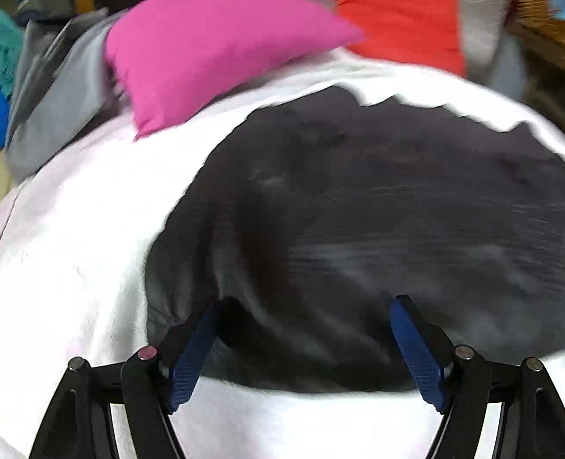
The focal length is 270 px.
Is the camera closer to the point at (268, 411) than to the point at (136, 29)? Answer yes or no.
Yes.

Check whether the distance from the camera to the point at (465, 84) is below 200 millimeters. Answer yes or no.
No.

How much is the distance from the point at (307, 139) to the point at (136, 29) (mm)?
399 millimeters.

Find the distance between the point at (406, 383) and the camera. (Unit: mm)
108 millimeters.

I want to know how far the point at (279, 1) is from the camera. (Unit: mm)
334 millimeters.

